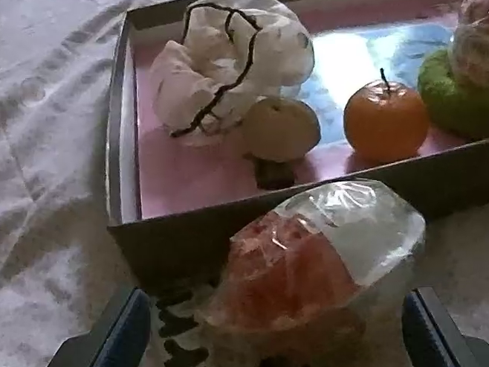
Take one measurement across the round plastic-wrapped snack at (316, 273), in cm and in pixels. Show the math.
Physical size ~ 5.6 cm
Opposite edges: (286, 355), (351, 180)
Size in pixels = sqrt((351 - 286)**2 + (355 - 180)**2) = 187 px
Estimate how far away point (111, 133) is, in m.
0.200
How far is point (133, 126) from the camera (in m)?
0.237
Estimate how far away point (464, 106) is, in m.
0.206
